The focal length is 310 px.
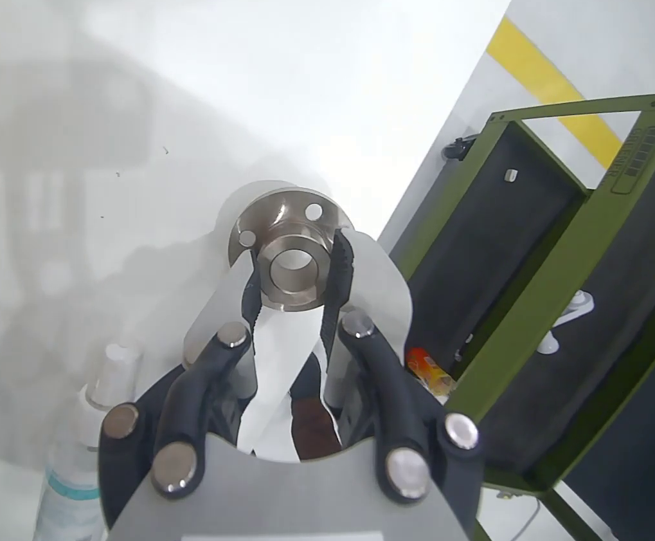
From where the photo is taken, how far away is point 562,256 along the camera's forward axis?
470mm

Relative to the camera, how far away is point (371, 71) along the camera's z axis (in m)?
0.133

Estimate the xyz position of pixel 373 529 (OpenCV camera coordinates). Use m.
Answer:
(0.008, 0.044, 0.052)

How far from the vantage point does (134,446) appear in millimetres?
61

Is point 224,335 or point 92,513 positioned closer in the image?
point 224,335

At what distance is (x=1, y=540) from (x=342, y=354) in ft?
0.921

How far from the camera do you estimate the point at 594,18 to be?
0.814 metres

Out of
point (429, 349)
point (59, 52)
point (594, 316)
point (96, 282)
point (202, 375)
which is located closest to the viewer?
point (202, 375)

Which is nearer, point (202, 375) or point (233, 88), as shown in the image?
point (202, 375)

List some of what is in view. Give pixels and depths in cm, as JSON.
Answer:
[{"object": "green metal rack", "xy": [606, 104], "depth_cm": 49.4}]

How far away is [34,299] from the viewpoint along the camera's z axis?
0.417 ft

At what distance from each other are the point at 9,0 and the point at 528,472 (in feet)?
3.116

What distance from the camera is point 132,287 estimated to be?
0.450ft

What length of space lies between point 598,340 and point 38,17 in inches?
32.02

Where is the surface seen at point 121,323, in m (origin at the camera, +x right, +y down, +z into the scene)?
(-0.101, 0.026, 0.141)

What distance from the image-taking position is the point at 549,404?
24.00 inches

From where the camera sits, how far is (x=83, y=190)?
0.387 ft

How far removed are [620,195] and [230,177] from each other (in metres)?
0.547
